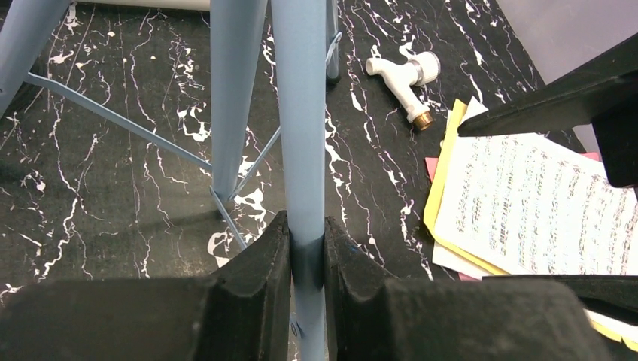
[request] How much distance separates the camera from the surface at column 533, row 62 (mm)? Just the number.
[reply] 527
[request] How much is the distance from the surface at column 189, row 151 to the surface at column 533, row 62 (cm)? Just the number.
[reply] 55.1
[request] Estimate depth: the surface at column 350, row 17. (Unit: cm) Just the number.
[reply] 44.6
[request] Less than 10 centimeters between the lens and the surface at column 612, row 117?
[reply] No.
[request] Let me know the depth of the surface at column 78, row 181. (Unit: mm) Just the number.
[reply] 273
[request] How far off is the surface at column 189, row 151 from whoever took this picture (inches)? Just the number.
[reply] 12.2
